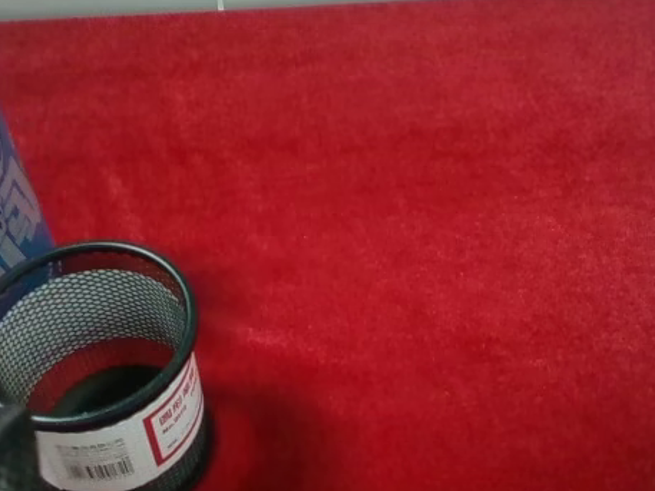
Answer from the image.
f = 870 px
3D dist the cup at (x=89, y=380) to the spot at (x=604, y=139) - 13.7 inches
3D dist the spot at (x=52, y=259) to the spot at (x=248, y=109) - 9.2 inches
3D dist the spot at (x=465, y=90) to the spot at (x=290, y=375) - 10.0 inches
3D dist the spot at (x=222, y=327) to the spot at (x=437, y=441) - 5.0 inches
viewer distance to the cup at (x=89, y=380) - 16.8 inches
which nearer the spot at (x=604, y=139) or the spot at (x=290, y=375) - The spot at (x=290, y=375)
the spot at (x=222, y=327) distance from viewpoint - 18.1 inches
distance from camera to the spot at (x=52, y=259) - 14.6 inches
